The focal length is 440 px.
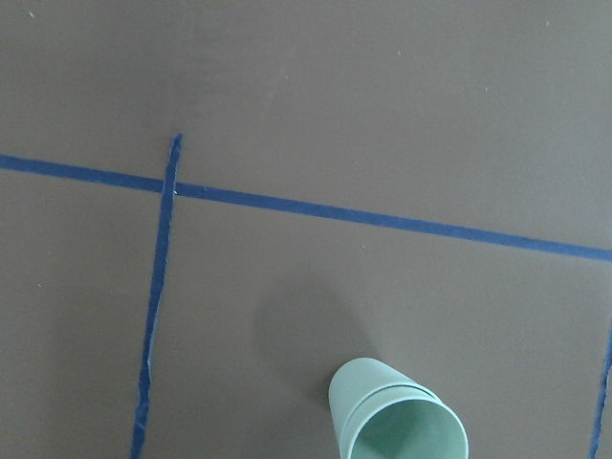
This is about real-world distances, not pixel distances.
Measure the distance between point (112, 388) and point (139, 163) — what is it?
17.0cm

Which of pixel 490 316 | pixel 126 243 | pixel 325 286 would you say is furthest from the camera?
pixel 490 316

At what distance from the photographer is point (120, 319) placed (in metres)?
0.333

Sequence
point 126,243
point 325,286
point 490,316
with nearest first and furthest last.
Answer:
point 126,243
point 325,286
point 490,316

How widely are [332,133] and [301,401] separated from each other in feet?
0.704

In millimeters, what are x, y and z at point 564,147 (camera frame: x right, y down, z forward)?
(222, -73, 382)

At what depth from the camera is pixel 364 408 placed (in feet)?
0.928

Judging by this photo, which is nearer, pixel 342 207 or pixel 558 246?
pixel 342 207

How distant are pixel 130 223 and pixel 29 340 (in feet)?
0.369

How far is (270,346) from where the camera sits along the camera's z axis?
35.0cm

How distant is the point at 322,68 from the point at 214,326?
21.7cm

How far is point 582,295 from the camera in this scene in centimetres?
39.2

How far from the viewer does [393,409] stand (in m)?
0.341

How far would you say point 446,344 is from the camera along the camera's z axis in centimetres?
37.3

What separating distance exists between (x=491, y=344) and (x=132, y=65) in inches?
14.33

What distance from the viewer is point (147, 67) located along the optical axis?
32.7 centimetres

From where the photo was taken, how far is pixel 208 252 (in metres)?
0.340

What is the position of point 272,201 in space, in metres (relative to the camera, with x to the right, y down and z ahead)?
(-0.027, -0.024, 0.345)

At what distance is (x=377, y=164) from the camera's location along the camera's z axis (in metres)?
0.357

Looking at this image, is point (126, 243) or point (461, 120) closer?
point (126, 243)

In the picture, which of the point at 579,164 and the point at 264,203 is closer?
the point at 264,203

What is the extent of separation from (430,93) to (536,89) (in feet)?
0.314

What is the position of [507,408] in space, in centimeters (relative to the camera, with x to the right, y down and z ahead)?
(17.4, 15.3, 38.5)
